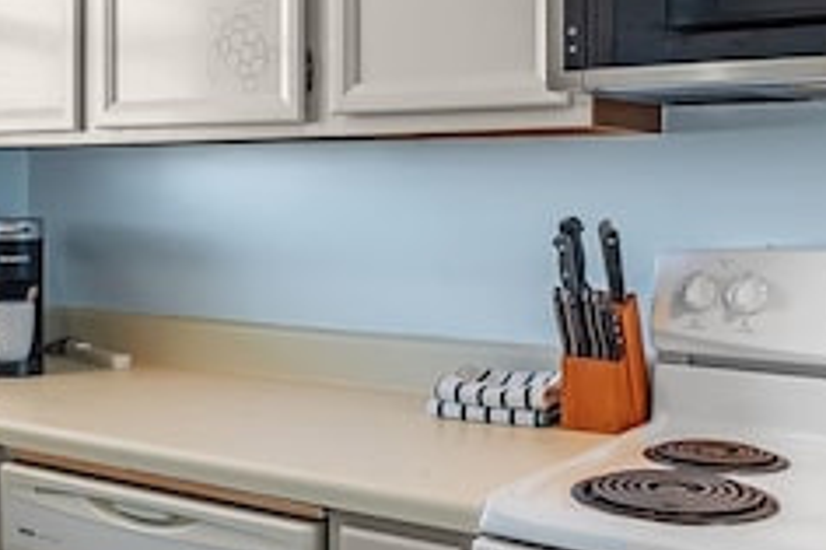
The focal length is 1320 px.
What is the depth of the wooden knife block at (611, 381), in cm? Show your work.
Edges: (611, 303), (610, 435)
True span ≈ 19.8 cm
Span in pixels = √((611 − 610)² + (435 − 303)²) = 132 px
Distance from the camera = focal length × true span ÷ span in pixels = 1320 × 19.8 ÷ 132 = 198.0 cm
